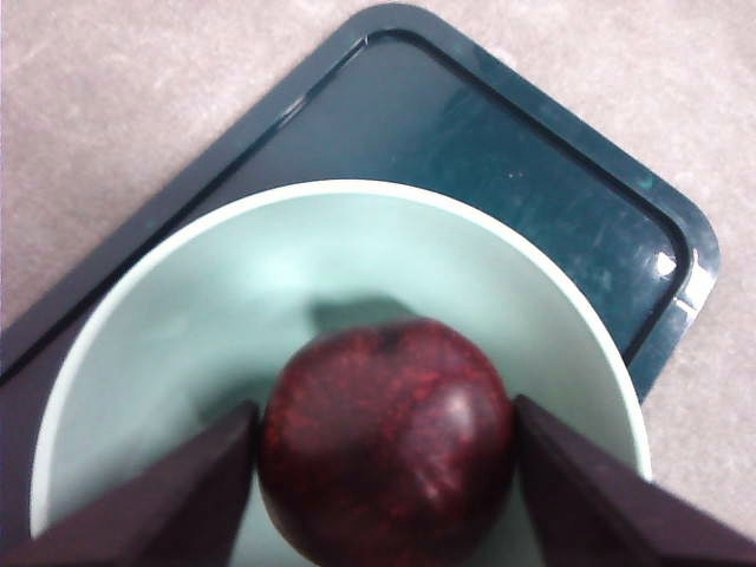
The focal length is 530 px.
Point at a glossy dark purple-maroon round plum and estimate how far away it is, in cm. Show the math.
Pixel: (386, 457)
Opposite edges: (261, 442), (512, 442)
Size in the image = 512 - 261 = 251 px
Actual size ≈ 5.0 cm
Depth = focal length · actual size / size in the image = 530 · 5.0 / 251 = 10.6 cm
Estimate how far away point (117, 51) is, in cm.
19.7
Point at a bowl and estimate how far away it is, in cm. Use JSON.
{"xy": [195, 331], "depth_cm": 13.9}
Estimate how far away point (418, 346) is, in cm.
11.0
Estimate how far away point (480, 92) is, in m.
0.20
